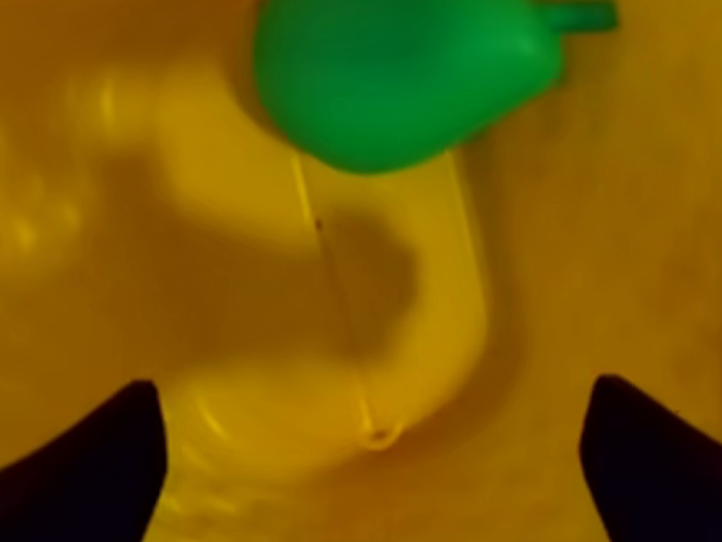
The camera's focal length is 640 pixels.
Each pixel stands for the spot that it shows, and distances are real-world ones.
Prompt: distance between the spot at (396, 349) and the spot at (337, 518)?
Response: 2.5 inches

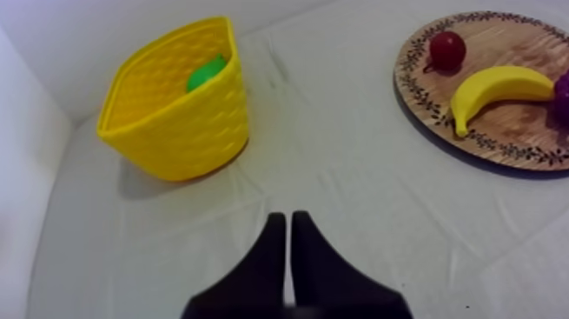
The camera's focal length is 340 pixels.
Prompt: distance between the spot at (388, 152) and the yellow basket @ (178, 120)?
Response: 8.8 inches

